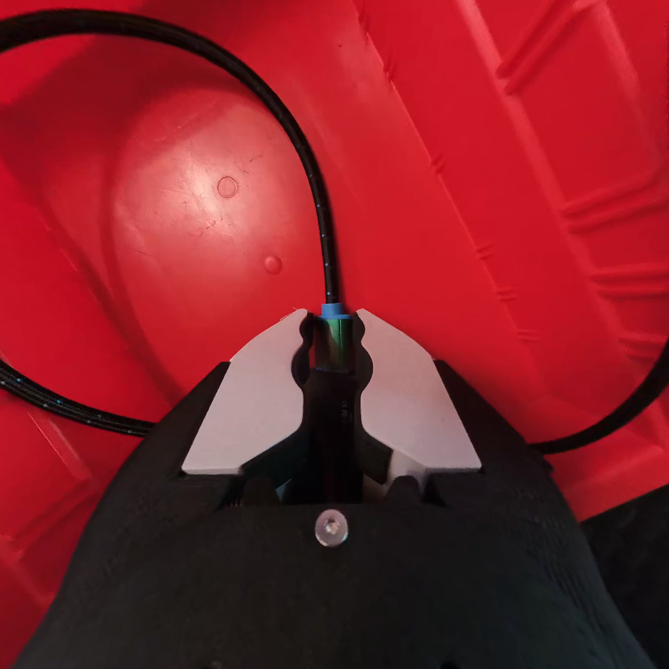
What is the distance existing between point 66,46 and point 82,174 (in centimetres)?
5.3

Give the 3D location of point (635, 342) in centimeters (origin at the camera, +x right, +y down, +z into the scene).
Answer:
(9.6, 0.3, 9.0)

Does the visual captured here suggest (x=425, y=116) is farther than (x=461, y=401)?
Yes

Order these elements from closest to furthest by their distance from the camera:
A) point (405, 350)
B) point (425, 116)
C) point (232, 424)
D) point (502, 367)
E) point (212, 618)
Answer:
point (212, 618), point (232, 424), point (405, 350), point (425, 116), point (502, 367)

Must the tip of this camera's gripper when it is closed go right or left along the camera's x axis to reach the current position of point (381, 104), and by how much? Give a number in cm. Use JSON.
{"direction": "right", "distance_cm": 2.3}

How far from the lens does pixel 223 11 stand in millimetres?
129

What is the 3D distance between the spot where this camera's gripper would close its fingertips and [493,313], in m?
0.08

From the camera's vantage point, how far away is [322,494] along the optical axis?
11.5 cm

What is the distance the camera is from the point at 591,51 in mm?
64

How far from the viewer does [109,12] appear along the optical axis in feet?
0.35

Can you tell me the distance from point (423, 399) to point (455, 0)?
0.12 metres

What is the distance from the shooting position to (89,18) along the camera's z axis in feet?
0.35

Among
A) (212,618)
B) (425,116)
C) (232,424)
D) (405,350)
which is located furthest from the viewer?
(425,116)

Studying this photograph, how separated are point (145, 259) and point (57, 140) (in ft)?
0.23

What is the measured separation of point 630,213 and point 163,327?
0.19 meters

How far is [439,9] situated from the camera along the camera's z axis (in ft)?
0.30

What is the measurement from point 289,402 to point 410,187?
0.12m

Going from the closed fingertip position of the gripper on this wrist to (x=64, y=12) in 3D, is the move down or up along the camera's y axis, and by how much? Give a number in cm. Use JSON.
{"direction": "up", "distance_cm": 10.9}

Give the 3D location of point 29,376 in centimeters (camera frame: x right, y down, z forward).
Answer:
(-11.6, 1.6, 10.7)

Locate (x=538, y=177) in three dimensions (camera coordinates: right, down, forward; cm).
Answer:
(6.6, -5.1, 9.1)

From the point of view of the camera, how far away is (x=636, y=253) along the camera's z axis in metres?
0.08

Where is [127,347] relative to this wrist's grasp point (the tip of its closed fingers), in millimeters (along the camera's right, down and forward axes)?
(-110, 17, 7)

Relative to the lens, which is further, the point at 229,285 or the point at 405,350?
the point at 229,285

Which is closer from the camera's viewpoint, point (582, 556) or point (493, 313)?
point (582, 556)

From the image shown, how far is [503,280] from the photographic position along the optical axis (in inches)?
5.27

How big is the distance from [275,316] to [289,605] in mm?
121

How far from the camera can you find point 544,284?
0.367 ft
